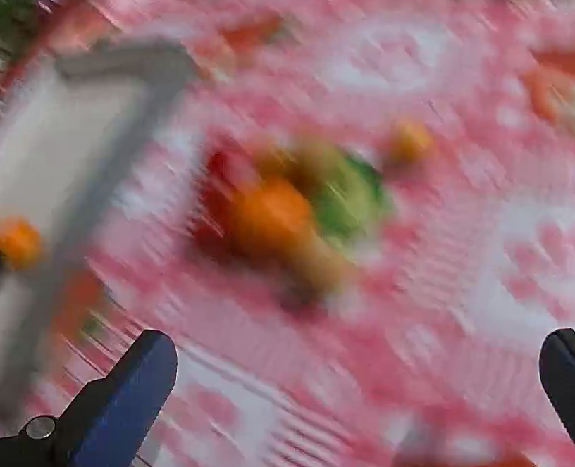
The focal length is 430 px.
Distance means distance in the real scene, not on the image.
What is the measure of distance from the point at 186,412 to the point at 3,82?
5.472 feet

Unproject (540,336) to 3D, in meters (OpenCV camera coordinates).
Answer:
(0.101, 0.044, 0.150)

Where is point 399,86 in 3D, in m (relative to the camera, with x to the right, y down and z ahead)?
(0.066, -0.088, 0.243)

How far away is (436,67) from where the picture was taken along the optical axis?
241mm

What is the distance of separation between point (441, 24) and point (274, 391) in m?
0.253

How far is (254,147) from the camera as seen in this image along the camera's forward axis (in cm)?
26.0

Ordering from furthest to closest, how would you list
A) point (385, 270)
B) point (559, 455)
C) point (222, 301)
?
point (222, 301)
point (385, 270)
point (559, 455)

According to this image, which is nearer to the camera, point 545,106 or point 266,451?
point 266,451

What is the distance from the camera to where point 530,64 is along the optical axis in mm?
217

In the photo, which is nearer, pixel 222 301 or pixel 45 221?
pixel 222 301

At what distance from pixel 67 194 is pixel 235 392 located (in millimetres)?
214

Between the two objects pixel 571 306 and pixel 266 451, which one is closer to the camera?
pixel 571 306

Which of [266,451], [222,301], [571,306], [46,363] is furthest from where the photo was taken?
[46,363]

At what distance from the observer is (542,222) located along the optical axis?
0.172m

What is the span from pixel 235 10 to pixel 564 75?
0.289 metres

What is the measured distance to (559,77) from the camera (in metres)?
0.205

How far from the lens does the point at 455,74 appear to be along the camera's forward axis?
0.765 feet

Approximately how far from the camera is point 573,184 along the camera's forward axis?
174 mm

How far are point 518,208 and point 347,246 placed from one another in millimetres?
83

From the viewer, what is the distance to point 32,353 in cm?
23.4

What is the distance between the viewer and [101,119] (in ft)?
1.121

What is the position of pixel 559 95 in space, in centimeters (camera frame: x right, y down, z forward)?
(15.0, -7.8, 19.9)

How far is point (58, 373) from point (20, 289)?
8.4 centimetres
